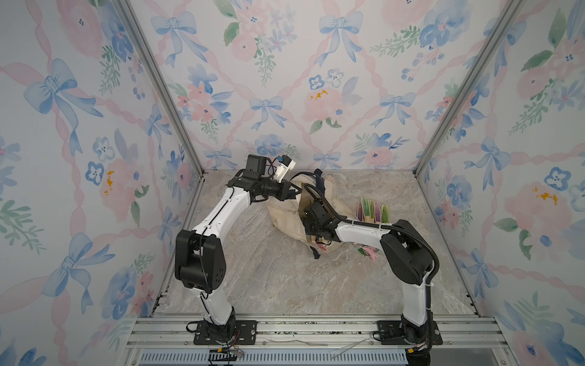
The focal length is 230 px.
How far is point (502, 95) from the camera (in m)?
0.789
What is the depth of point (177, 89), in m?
0.924
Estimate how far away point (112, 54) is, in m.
0.678
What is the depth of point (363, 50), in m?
0.828
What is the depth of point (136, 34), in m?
0.748
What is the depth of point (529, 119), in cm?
67.3
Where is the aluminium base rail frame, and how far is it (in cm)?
(283, 340), 75.1 cm
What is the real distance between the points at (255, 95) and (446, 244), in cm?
106.2
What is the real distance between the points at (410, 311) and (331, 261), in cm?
34.3
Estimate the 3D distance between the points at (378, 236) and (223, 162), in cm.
94.3
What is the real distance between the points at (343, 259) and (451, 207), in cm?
54.6
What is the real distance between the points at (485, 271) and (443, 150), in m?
0.542
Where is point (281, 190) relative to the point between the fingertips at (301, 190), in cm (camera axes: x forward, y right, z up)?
-8.3, -6.7, -0.2
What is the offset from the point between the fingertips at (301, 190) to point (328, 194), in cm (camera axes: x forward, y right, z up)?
7.5, 11.2, -1.4
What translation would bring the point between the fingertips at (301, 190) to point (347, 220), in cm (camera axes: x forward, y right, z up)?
-13.5, 13.7, -9.3
